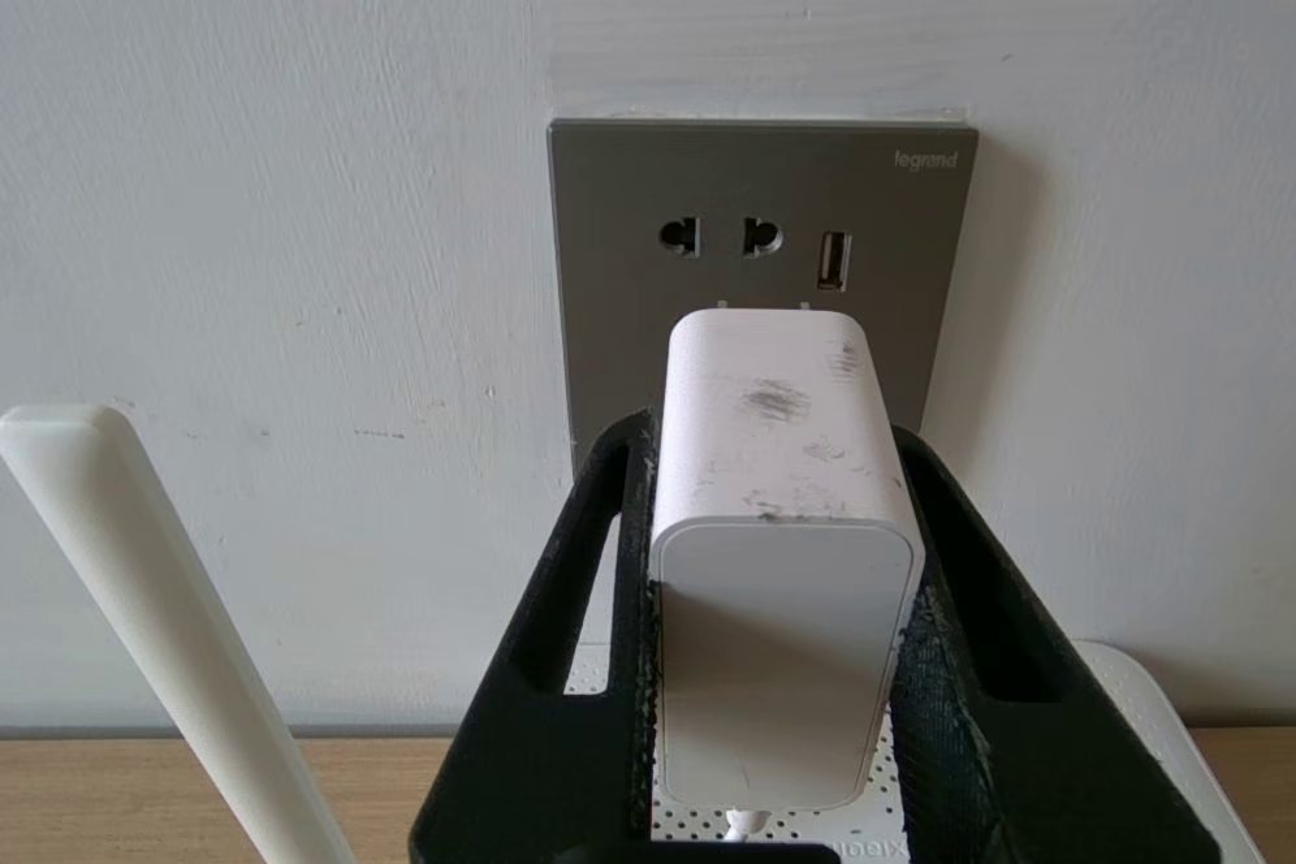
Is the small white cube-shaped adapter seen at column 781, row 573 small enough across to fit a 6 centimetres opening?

Yes.

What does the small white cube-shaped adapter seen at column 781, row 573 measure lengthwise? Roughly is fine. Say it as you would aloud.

Seven centimetres.

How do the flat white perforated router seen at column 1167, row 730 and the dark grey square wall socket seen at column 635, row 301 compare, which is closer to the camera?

The dark grey square wall socket.

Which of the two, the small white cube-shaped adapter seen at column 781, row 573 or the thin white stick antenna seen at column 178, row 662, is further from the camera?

The thin white stick antenna.

